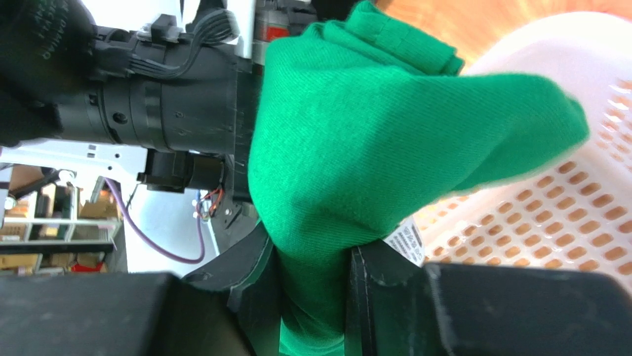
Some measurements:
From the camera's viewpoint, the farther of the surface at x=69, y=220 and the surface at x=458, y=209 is the surface at x=69, y=220.
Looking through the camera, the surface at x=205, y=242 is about 0.595 m away.
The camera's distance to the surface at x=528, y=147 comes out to 0.094 m.
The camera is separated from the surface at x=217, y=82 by 0.147 m.
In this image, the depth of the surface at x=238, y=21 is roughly 0.145 m.
